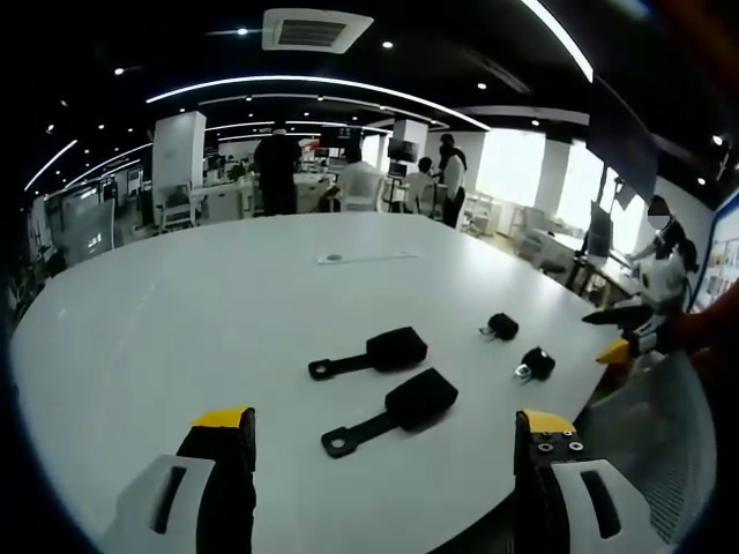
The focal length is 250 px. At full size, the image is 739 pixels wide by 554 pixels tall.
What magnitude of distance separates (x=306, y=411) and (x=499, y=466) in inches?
8.96

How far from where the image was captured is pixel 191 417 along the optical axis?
0.195 m

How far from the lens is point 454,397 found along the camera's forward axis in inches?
10.05

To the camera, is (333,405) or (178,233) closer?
(333,405)

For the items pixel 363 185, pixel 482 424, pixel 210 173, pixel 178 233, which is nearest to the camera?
pixel 482 424

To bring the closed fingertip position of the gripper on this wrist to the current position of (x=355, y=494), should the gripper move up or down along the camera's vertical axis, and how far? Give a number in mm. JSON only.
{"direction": "down", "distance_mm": 126}

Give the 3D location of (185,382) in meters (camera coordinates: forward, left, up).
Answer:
(0.232, 0.258, -0.117)

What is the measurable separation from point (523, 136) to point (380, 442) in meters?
5.642

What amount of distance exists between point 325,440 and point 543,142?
5.457 meters

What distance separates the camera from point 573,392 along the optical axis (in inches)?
11.35

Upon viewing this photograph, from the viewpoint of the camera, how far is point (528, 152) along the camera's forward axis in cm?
366.9

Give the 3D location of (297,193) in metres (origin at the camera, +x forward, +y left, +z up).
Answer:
(2.637, 0.995, 1.210)

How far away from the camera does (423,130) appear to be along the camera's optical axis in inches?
199.42

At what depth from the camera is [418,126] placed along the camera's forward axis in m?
4.955

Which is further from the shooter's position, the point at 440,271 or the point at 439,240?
the point at 439,240

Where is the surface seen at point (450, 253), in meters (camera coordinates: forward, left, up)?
(0.788, -0.235, 0.137)

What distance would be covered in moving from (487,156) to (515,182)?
1004 mm

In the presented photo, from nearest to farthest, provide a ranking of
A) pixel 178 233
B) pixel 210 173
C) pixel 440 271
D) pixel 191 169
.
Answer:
1. pixel 440 271
2. pixel 178 233
3. pixel 191 169
4. pixel 210 173

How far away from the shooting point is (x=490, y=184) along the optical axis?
4.660 m

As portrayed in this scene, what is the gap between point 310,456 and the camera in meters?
0.198

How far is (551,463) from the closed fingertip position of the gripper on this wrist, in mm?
83

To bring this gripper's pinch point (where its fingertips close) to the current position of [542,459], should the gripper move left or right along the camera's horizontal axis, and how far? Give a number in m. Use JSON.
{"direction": "right", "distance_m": 0.052}

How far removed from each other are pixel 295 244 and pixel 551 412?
2.445 ft

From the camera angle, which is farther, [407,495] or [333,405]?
[333,405]

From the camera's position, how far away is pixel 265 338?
33.8cm

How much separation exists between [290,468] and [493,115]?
20.287 ft

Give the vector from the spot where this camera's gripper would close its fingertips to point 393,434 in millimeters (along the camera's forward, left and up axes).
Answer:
(119, -10, -93)
